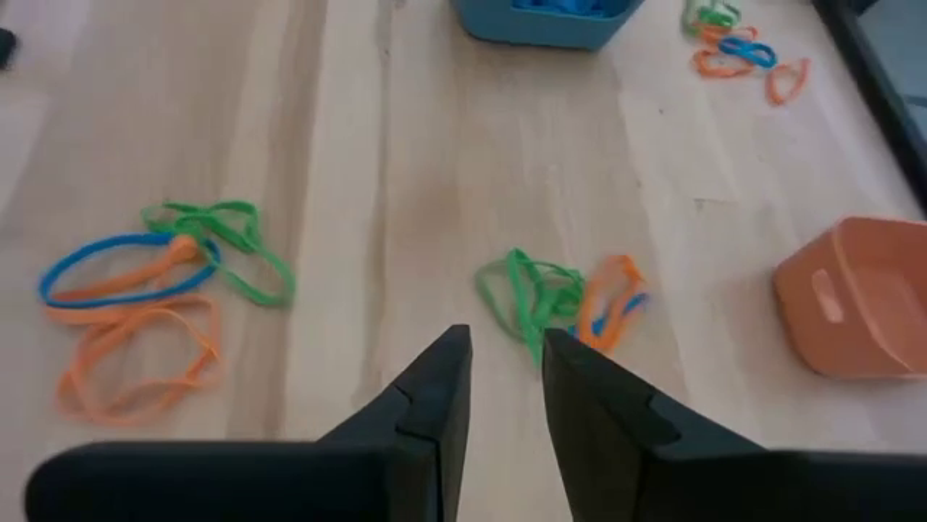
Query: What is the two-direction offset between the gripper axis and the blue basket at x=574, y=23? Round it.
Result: Right 7 centimetres and up 10 centimetres.
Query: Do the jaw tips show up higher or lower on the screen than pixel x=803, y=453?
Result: Higher.
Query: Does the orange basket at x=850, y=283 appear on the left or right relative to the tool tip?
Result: Right.
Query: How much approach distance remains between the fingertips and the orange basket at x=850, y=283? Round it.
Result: ~16 centimetres.
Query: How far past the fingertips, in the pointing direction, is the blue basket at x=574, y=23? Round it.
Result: ~31 centimetres.
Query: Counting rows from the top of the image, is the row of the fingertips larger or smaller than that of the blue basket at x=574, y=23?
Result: Larger.
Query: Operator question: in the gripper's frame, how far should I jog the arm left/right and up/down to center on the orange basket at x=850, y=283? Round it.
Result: Right 22 centimetres and down 5 centimetres.
